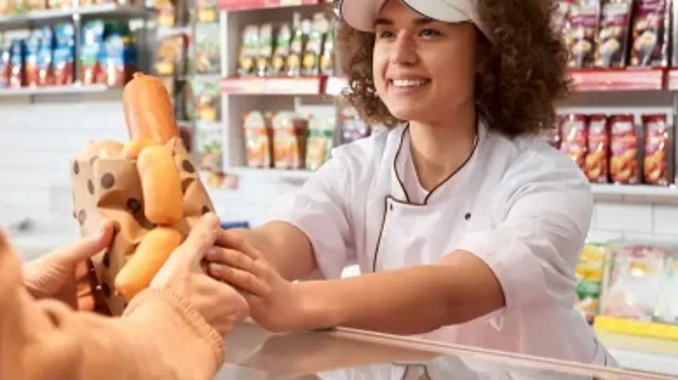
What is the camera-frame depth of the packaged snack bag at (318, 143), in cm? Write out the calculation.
Edges: (318, 116), (313, 170)
True size across the line of sight: about 22.0 cm
Apparent size = sqrt((318 - 313)^2 + (170 - 116)^2) = 54 px
Focal length: about 990 px
Depth = focal length * true size / apparent size = 990 * 22.0 / 54 = 403.3 cm
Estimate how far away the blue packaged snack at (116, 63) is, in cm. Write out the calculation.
Edges: (115, 33), (115, 86)
True size across the line of sight: about 25.9 cm
Apparent size = 86 - 33 = 53 px
Depth = focal length * true size / apparent size = 990 * 25.9 / 53 = 483.8 cm
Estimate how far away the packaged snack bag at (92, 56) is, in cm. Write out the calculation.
Edges: (91, 20), (92, 84)
True size across the line of sight: about 31.8 cm
Apparent size = sqrt((92 - 91)^2 + (84 - 20)^2) = 64 px
Depth = focal length * true size / apparent size = 990 * 31.8 / 64 = 491.9 cm
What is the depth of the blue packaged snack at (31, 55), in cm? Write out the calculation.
Edges: (33, 29), (31, 87)
True size across the line of sight: about 30.1 cm
Apparent size = sqrt((33 - 31)^2 + (87 - 29)^2) = 58 px
Depth = focal length * true size / apparent size = 990 * 30.1 / 58 = 513.8 cm
